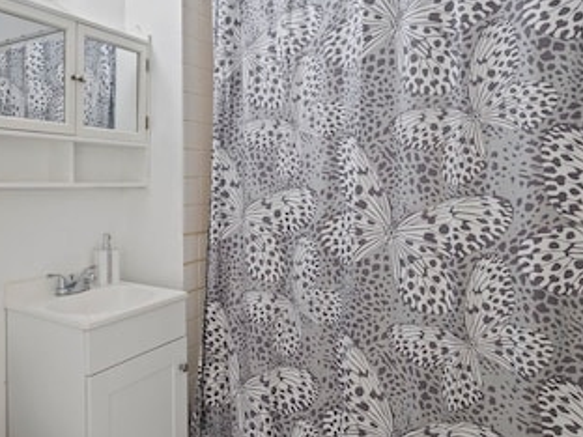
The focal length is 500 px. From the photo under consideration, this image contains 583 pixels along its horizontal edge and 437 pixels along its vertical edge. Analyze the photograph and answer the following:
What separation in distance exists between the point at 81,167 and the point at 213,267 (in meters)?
0.66

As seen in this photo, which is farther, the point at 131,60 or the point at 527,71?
the point at 131,60

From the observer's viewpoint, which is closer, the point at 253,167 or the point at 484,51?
the point at 484,51

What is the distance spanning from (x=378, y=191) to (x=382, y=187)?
0.6 inches

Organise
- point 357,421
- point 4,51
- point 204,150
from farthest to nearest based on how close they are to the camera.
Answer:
point 204,150
point 357,421
point 4,51

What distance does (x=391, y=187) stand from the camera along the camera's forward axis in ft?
5.31

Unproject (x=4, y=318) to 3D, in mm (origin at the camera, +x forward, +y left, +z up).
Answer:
(1552, 973, -344)

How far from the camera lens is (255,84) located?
1.85m

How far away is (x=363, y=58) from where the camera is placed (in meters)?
1.63

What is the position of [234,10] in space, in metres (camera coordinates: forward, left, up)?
(1.90, 0.23, 0.82)

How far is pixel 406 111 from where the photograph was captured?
157 centimetres

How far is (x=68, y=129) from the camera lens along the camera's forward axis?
1616 mm

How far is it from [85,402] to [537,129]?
1453 mm

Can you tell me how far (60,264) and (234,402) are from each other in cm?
84

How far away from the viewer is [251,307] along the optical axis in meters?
1.89

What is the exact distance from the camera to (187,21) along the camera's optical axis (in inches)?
75.0

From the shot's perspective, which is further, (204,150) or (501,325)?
(204,150)

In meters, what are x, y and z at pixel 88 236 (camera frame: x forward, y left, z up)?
(1.86, 0.81, -0.07)

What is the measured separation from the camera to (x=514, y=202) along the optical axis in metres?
1.47

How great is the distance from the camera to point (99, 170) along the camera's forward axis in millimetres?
1906

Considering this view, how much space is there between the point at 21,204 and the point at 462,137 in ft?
4.65

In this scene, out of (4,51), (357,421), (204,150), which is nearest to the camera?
(4,51)

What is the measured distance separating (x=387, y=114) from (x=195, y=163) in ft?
2.57
